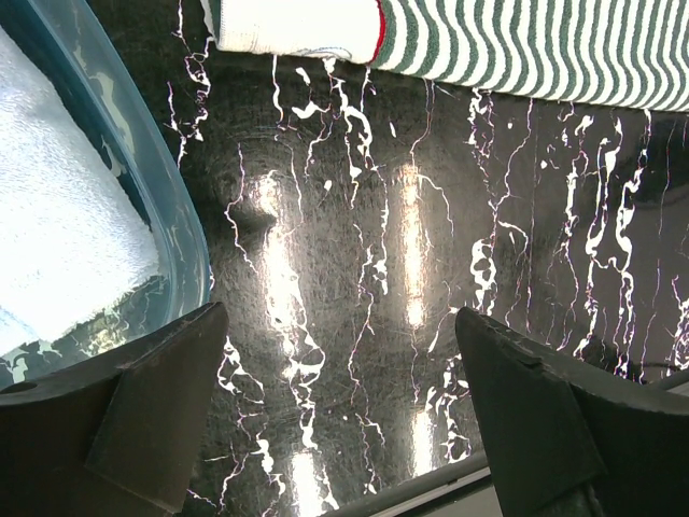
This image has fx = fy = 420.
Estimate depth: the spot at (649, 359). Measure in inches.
18.2
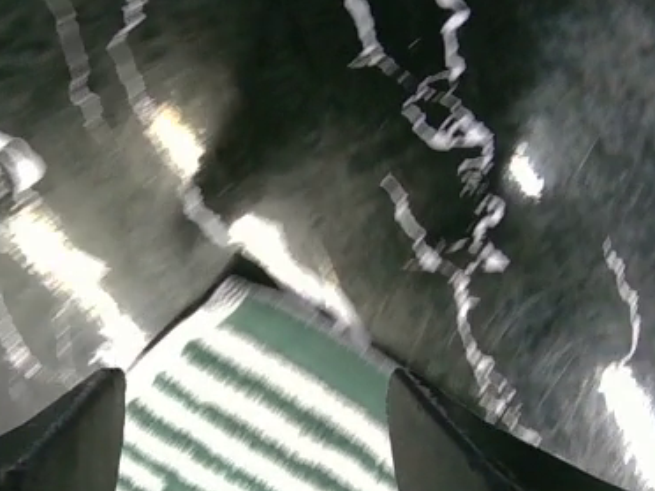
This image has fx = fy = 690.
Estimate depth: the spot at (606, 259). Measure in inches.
6.1
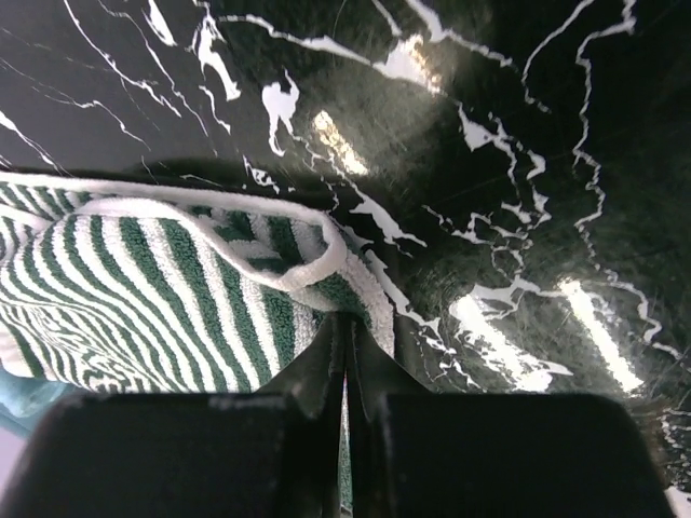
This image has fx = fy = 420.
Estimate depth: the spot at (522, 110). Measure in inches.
3.1
